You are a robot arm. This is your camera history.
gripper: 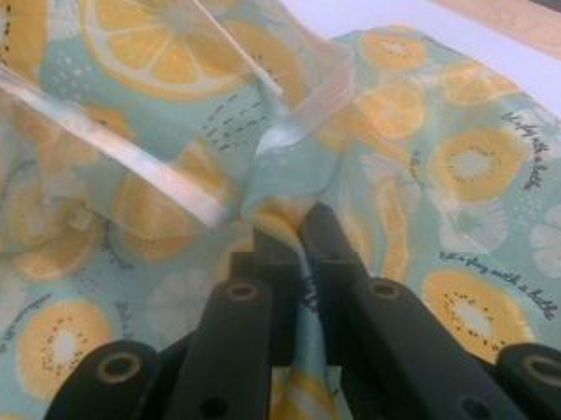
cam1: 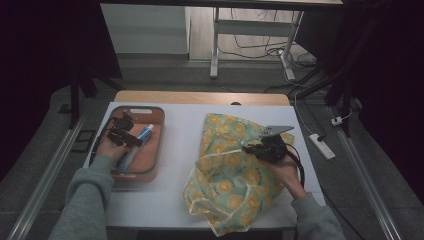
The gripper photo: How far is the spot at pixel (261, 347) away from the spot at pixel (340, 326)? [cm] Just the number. 2.6
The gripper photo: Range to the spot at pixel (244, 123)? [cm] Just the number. 13.0
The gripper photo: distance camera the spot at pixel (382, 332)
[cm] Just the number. 6.4
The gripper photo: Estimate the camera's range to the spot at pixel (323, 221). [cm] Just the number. 10.5
